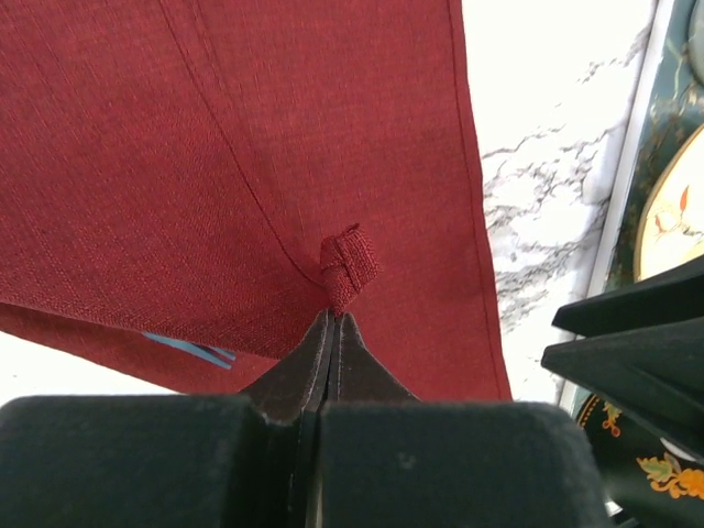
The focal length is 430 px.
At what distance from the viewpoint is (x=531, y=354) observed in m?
0.32

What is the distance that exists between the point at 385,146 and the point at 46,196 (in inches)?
6.31

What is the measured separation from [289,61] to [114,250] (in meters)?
0.12

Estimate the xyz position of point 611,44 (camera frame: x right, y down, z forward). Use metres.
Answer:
(0.177, -0.155, 0.294)

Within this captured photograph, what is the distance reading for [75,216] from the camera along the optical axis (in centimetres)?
18.0

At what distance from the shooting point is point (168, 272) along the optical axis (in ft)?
0.65

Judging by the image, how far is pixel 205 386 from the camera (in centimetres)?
21.5

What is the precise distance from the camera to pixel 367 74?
224 millimetres

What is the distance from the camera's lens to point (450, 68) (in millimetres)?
242

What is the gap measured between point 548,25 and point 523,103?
2.00 inches

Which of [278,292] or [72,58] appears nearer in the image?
[72,58]

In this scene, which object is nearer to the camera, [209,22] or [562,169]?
[209,22]

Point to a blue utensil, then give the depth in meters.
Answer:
[194,350], 0.210 meters

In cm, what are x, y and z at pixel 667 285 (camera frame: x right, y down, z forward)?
(15.5, 0.8, 21.1)

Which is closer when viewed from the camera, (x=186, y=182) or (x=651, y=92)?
(x=186, y=182)

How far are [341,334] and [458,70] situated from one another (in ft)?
0.62

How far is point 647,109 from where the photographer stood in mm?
307

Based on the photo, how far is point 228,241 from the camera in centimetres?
21.0
